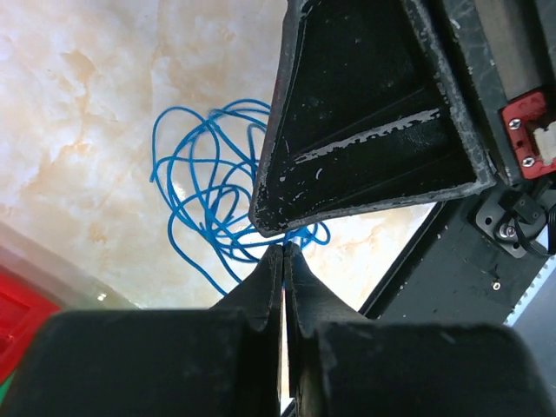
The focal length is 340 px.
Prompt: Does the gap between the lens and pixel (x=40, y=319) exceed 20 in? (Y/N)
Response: N

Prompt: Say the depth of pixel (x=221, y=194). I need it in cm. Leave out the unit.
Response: 25.2

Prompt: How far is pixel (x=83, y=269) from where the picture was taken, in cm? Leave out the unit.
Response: 23.9

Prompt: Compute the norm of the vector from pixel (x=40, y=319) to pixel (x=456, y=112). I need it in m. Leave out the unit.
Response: 0.242

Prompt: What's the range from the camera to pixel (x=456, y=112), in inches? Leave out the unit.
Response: 2.9

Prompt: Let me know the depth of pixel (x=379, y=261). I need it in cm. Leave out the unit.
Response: 29.0

